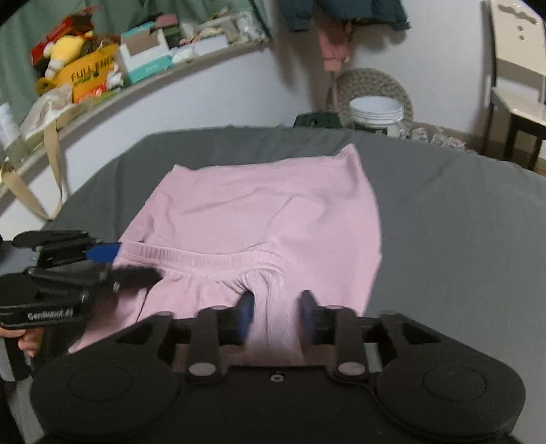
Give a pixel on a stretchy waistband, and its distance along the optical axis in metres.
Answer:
(196, 262), 0.183 metres

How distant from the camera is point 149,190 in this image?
356 mm

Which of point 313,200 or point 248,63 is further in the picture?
point 248,63

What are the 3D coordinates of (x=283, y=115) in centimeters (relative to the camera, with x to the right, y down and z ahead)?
(2.9, -61.5, 118.0)

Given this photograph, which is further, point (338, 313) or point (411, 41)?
point (411, 41)

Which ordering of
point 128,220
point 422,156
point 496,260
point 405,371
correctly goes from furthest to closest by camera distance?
point 128,220, point 422,156, point 496,260, point 405,371

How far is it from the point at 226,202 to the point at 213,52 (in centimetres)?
75.4

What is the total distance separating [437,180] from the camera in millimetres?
233

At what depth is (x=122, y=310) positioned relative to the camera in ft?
0.559

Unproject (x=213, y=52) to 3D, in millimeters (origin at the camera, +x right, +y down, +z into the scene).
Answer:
(-225, -648, 696)

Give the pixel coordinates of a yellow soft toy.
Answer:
(66,50)

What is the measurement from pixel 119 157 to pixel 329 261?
1.984 feet

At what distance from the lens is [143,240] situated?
0.259m

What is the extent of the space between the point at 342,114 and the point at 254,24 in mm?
590

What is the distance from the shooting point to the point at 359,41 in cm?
101.5

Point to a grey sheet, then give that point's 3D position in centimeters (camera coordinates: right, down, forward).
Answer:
(461, 239), at (15.9, 0.2, 17.9)

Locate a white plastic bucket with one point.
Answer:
(375,113)

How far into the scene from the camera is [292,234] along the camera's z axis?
20.0cm

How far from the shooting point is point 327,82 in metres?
1.266

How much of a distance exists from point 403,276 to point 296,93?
132.7 cm

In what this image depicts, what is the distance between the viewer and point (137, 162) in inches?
18.24
